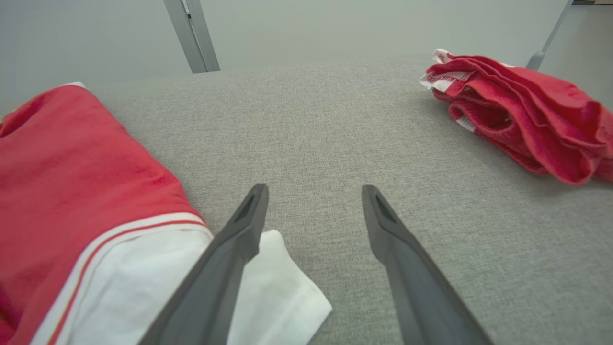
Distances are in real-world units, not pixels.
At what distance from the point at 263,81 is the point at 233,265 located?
0.274 meters

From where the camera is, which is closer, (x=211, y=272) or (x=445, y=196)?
(x=211, y=272)

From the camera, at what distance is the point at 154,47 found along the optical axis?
57.7 cm

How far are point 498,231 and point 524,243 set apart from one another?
1.5cm

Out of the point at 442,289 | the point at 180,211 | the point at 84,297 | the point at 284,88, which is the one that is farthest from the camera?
the point at 284,88

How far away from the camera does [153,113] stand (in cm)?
26.0

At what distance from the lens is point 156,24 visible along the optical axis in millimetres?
544

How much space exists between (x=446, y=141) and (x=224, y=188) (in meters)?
0.185

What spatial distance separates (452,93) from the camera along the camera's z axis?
20.2cm

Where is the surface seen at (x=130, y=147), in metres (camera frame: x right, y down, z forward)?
(-0.135, -0.017, 0.180)

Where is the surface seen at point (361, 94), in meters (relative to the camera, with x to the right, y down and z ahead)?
(0.061, -0.084, 0.262)

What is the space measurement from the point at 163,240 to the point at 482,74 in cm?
24.3

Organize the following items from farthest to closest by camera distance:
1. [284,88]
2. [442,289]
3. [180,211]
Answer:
[284,88] → [180,211] → [442,289]

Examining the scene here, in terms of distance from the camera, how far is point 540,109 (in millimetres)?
147

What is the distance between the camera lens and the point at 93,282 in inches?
3.75

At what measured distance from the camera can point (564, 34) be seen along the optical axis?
2.135 ft

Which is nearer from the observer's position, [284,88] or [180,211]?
[180,211]

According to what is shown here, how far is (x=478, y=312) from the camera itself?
4.51 inches

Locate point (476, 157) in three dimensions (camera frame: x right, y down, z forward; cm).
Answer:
(13.5, -0.9, 18.6)

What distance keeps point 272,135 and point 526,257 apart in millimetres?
195

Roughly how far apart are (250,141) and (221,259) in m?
0.152

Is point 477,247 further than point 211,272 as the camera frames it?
Yes

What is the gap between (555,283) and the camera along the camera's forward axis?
121 millimetres
